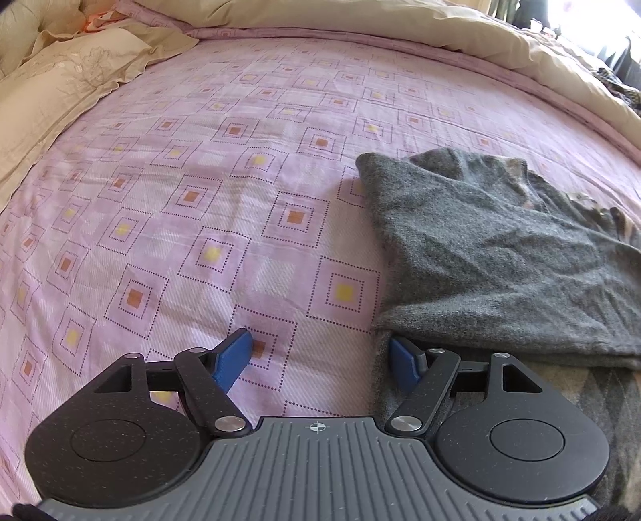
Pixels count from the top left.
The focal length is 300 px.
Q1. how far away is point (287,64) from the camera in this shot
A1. I'd say 349 millimeters.

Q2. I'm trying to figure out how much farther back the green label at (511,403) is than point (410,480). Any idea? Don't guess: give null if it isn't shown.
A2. null

